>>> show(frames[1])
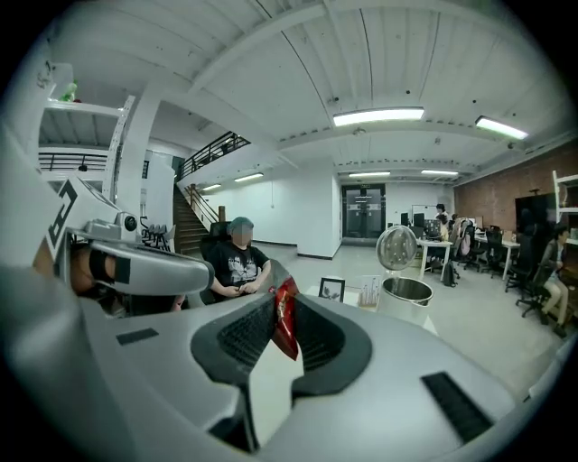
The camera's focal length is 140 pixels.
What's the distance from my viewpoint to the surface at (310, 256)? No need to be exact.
13 ft or so.
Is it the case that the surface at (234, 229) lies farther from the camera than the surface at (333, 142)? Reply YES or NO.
NO
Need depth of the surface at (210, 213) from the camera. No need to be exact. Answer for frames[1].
I'd estimate 14 ft.
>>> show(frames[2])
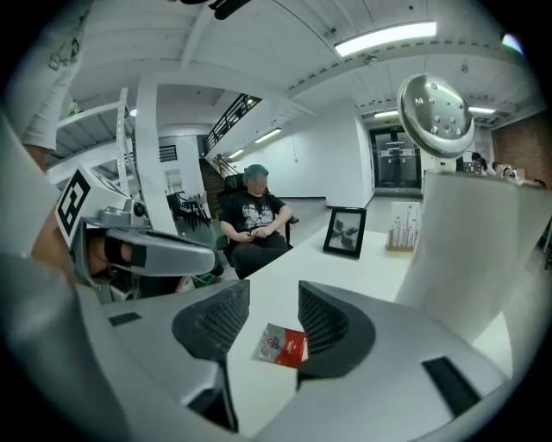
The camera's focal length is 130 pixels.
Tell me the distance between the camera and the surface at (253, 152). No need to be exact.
About 17 ft from the camera.
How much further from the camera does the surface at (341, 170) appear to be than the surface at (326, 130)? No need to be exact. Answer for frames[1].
The gap is 6 ft.
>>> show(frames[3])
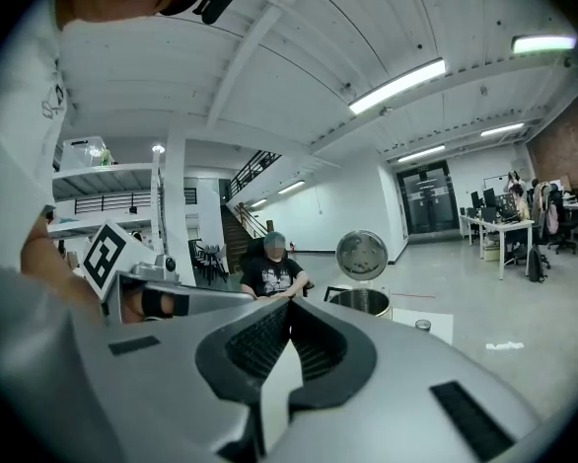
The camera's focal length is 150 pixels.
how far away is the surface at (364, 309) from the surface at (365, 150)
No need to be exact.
About 13 ft.
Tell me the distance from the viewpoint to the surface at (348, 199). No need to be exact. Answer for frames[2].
Depth: 10 ft.
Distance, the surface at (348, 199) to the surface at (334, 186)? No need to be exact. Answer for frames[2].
Looks like 2 ft.
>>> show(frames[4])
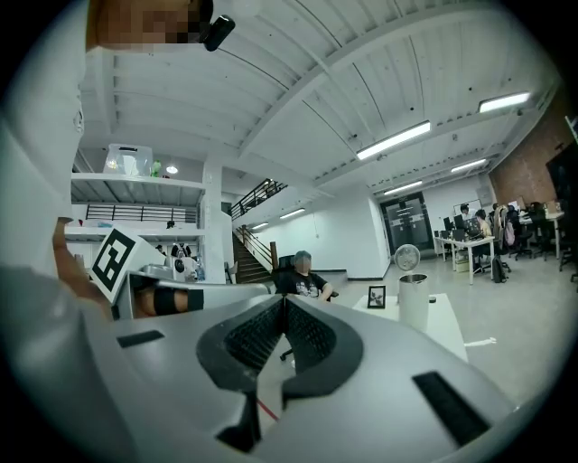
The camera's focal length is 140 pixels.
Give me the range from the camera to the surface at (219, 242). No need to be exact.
Somewhere near 5 ft.
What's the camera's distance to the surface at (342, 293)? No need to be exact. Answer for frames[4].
10 ft, roughly.
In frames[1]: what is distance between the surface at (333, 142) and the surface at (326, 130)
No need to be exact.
Approximately 2 ft.
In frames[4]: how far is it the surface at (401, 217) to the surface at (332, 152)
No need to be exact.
Approximately 13 ft.
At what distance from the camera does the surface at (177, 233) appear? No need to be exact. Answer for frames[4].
3 ft from the camera.
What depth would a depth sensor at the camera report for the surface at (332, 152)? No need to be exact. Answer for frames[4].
I'd estimate 8 ft.
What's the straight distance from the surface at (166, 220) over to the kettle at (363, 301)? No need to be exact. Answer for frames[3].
6 ft
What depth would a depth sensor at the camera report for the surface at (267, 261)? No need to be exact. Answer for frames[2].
Roughly 2 ft.
